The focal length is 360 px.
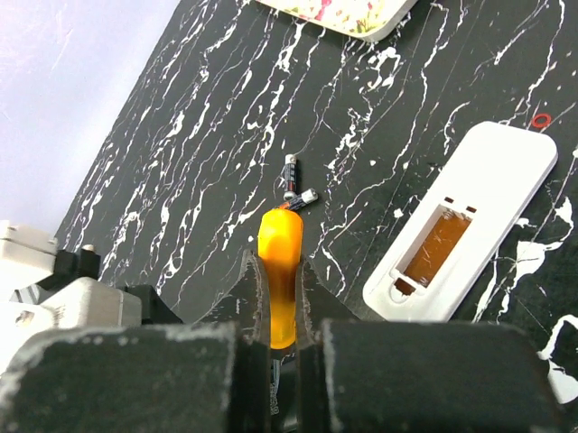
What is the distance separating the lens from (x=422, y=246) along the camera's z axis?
0.683ft

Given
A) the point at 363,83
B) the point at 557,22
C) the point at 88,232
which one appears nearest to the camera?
the point at 557,22

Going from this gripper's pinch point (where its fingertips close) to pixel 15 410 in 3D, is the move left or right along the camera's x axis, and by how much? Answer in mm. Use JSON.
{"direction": "left", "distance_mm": 22}

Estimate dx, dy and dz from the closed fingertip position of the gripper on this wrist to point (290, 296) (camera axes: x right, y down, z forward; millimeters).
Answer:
(1, 9, -15)

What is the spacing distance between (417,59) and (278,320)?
23.9 centimetres

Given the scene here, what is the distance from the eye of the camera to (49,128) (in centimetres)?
60.3

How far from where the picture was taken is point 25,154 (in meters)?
0.592

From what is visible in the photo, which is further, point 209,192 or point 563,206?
point 209,192

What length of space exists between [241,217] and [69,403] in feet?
1.011

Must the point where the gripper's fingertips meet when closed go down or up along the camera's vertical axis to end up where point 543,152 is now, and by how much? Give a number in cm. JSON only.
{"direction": "up", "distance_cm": 5.5}

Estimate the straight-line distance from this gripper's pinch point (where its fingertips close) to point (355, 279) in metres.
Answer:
0.105

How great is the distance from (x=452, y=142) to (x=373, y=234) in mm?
80

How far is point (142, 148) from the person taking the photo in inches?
20.94

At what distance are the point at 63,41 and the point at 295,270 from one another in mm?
679

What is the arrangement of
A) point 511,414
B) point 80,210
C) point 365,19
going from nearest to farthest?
point 511,414
point 365,19
point 80,210

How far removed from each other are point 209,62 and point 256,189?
26.3 cm

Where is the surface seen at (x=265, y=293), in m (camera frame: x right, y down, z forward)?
(-0.008, 0.021, 0.102)

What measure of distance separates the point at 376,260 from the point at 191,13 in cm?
58.7

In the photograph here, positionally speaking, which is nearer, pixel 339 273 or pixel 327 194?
pixel 339 273

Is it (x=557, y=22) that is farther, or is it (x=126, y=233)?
(x=126, y=233)

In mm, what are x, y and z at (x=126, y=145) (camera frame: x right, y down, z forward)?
(-269, -121, 571)

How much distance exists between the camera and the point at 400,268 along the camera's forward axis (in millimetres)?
207

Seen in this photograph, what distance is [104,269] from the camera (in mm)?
470

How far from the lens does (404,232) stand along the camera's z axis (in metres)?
0.213

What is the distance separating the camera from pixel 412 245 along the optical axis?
0.206 meters

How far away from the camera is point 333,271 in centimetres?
25.4

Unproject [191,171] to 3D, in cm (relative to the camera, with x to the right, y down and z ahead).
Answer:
(-12.1, -5.8, 42.2)
